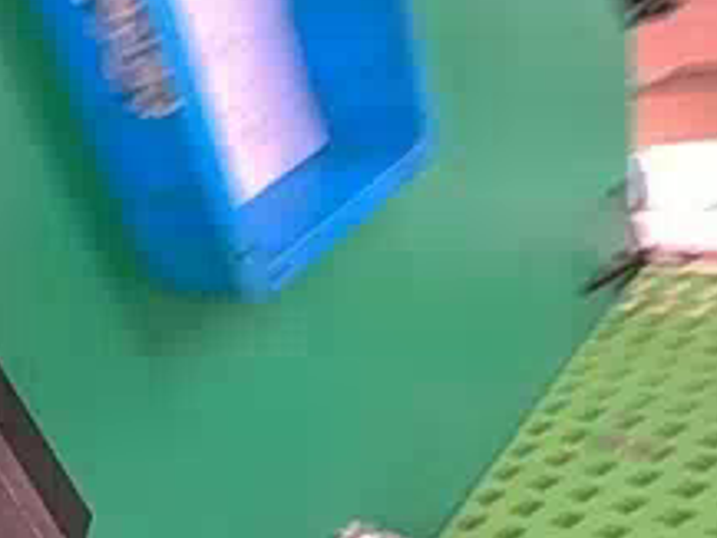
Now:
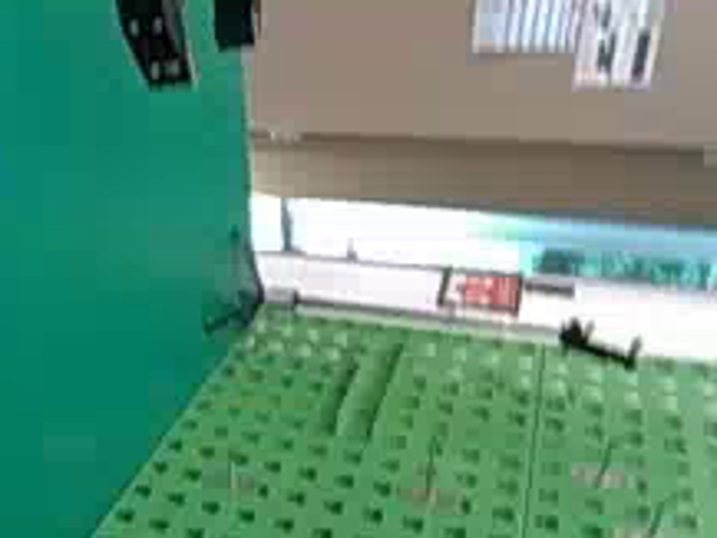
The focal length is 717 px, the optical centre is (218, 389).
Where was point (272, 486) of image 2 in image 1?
[673, 453]
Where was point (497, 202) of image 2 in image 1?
out of view
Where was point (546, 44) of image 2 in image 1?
out of view
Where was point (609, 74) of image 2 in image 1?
out of view
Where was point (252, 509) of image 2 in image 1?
[650, 475]
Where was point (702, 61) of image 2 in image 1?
out of view
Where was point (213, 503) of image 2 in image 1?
[600, 467]
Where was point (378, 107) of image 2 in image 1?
out of view
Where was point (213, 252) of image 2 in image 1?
[595, 209]
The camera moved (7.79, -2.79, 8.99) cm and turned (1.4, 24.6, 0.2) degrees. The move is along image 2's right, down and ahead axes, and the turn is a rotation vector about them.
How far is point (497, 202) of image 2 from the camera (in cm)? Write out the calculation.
Match in image 1: out of view, so can't triangulate
Depth by eye ≈ 235.3 cm
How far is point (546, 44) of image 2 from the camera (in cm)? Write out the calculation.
Match in image 1: out of view, so can't triangulate
Depth by eye ≈ 210.3 cm
